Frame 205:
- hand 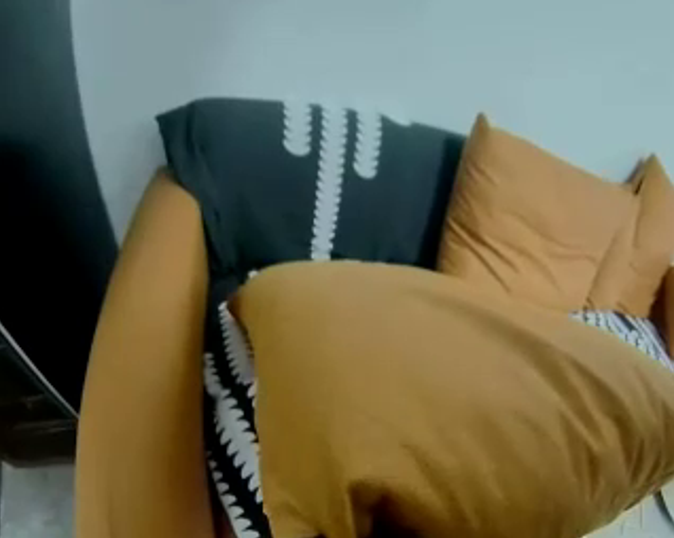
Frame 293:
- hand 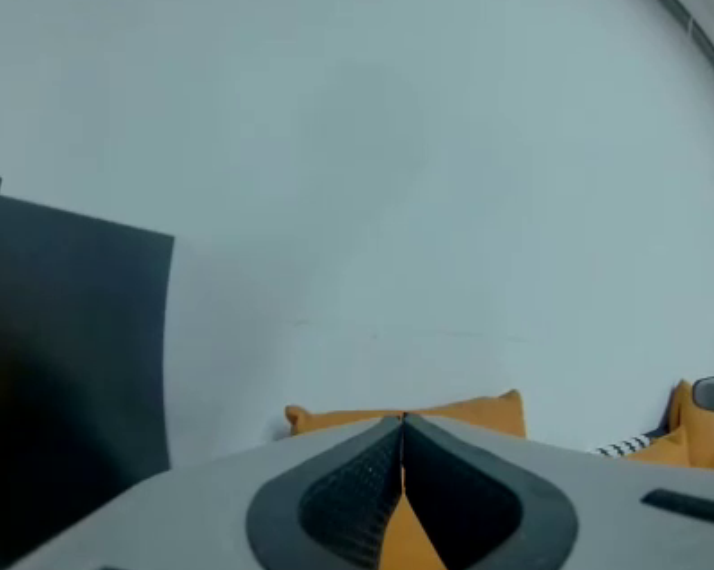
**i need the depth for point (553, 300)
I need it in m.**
0.459

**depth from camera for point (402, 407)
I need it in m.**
0.436

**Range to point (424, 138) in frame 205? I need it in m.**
0.646

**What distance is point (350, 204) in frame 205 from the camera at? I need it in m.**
0.654

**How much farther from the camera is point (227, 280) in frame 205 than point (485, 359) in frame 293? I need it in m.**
0.158

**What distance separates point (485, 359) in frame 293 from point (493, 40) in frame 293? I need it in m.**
0.655

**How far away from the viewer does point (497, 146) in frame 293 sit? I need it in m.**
0.422

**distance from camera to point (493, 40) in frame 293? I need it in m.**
0.402

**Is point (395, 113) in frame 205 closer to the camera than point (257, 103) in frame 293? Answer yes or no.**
no

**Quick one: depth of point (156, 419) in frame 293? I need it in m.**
0.370

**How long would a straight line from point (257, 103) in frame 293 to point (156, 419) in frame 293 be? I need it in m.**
0.530

